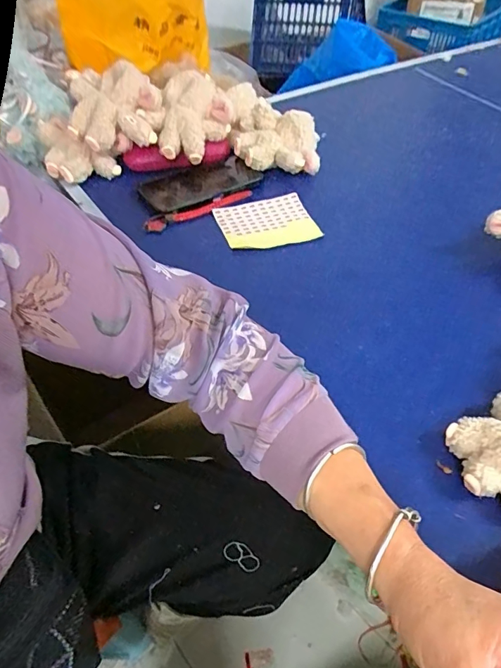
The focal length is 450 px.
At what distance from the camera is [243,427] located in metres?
0.332

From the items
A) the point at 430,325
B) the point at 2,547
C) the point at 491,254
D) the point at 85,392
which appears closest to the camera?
the point at 2,547

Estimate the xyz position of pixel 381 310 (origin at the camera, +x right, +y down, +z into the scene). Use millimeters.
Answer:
(149, -23, 507)

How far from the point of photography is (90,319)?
0.964 feet

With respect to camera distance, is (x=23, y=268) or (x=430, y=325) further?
(x=430, y=325)

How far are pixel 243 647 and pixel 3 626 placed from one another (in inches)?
20.59

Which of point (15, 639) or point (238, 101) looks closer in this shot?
point (15, 639)

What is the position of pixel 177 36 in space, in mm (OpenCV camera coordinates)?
(-117, -480, 832)

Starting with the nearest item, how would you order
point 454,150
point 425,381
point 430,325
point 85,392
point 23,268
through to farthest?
point 23,268, point 425,381, point 430,325, point 85,392, point 454,150

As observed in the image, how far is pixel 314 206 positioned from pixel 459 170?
26.6 cm

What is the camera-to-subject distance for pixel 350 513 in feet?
0.921

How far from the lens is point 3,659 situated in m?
0.311

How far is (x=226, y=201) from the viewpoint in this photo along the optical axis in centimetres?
62.9

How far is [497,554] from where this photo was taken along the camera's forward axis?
306mm

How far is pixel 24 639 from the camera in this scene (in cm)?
32.3

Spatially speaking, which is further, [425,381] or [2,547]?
[425,381]

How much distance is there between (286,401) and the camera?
0.325m

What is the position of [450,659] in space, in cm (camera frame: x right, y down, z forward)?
(10.5, 17.0, 20.3)

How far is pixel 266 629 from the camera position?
0.712 meters

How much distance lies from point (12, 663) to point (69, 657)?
0.045m

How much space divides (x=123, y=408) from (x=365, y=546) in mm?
483

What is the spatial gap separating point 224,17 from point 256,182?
46.84 inches

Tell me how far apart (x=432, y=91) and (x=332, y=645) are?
1013 mm
